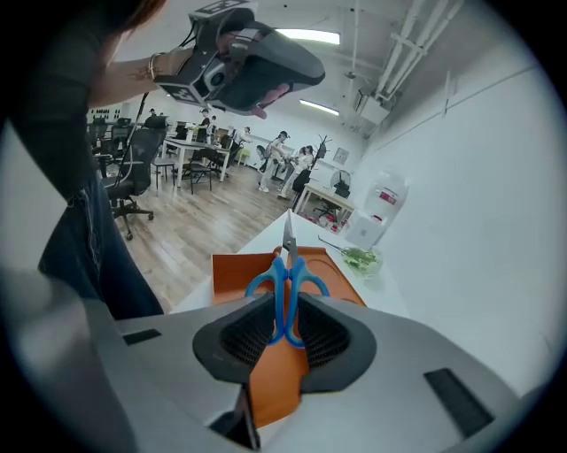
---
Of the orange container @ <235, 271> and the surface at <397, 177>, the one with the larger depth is the surface at <397, 177>.
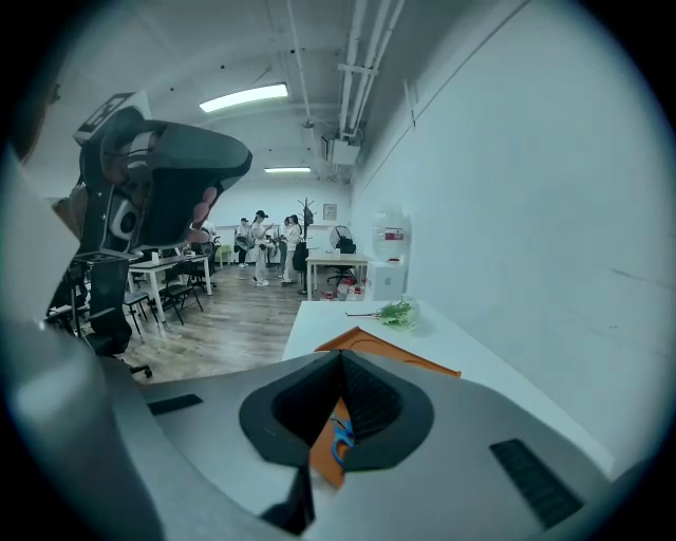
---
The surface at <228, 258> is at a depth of 4.825 m.
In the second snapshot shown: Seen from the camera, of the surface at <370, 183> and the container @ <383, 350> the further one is the surface at <370, 183>.
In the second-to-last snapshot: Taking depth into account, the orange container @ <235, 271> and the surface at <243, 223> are 1.729 m apart.
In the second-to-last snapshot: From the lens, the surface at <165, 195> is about 1.660 m away.
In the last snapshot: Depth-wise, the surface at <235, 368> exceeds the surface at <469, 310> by 0.481 m.
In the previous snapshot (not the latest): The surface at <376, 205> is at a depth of 1.099 m.
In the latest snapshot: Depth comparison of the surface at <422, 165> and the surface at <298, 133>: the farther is the surface at <298, 133>.
